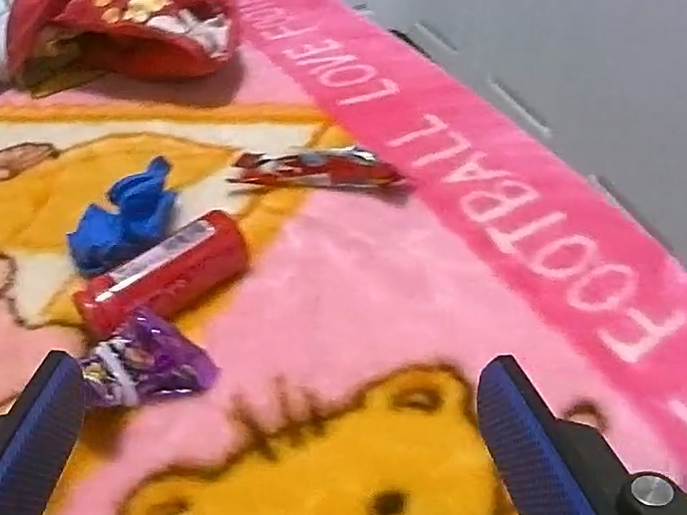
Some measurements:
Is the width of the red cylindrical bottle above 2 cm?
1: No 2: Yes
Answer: 2
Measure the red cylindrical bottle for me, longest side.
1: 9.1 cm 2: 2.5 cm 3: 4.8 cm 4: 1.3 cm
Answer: 1
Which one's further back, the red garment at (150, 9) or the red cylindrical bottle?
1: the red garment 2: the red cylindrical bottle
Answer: 1
